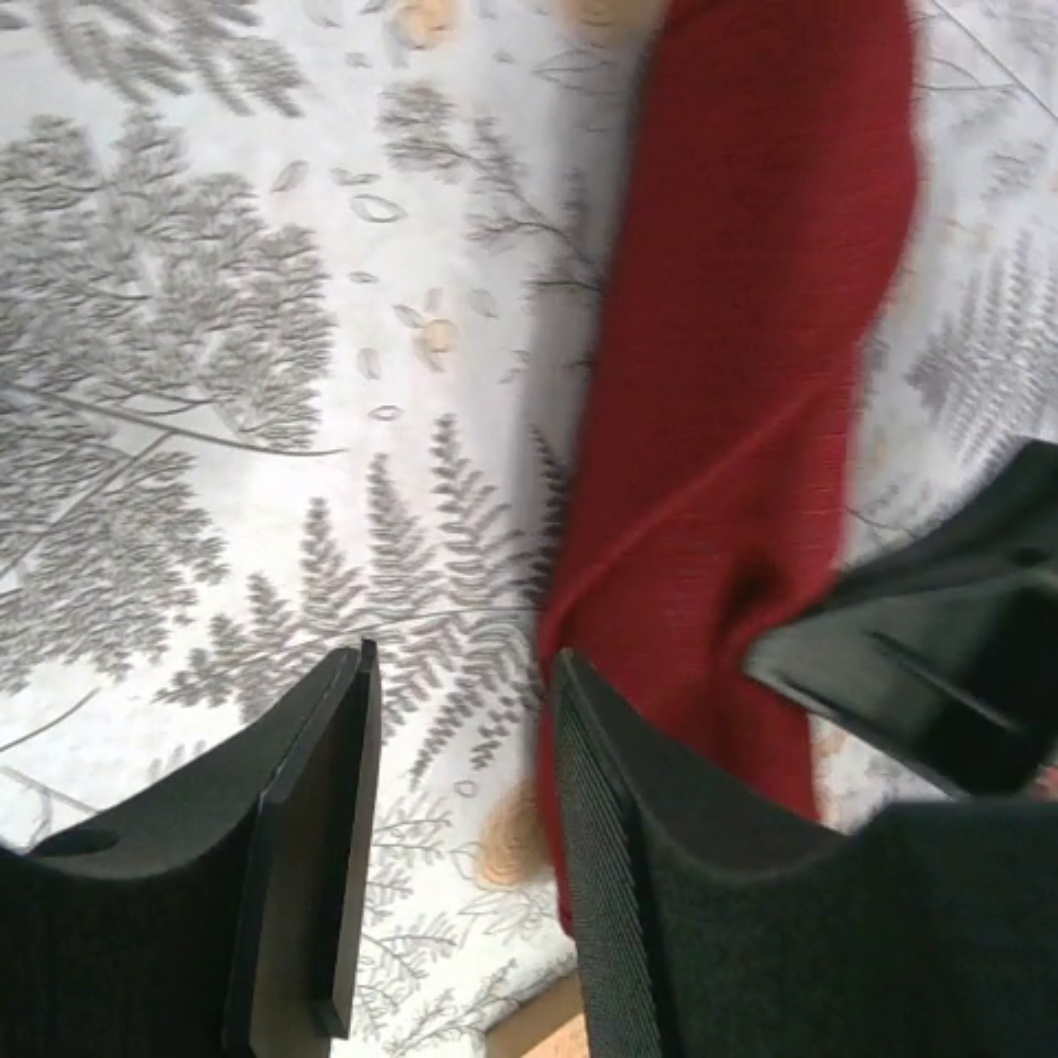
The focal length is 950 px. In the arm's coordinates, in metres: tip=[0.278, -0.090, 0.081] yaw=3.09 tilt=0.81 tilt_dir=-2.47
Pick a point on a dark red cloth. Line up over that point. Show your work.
Dark red cloth: at (768, 208)
Spot straight below the gripper: (252, 530)
Gap right in the image ≈ 0.105 m
Gap up in the image ≈ 0.064 m
Image right, in the arm's axes = (cos(yaw), sin(yaw)) = (cos(3.09), sin(3.09)) = (-0.999, 0.052)
Image up, in the arm's axes = (-sin(yaw), cos(yaw)) = (-0.052, -0.999)
Move = gap right * image right + gap up * image up = 0.105 * (-0.999, 0.052) + 0.064 * (-0.052, -0.999) = (-0.108, -0.058) m
Goal = tip + move = (0.278, -0.090) + (-0.108, -0.058) = (0.170, -0.148) m
Distance to move = sqrt((-0.108)^2 + (-0.058)^2) = 0.123 m
Lined up to begin with (within 0.02 m)? 0.123 >= 0.02, so no
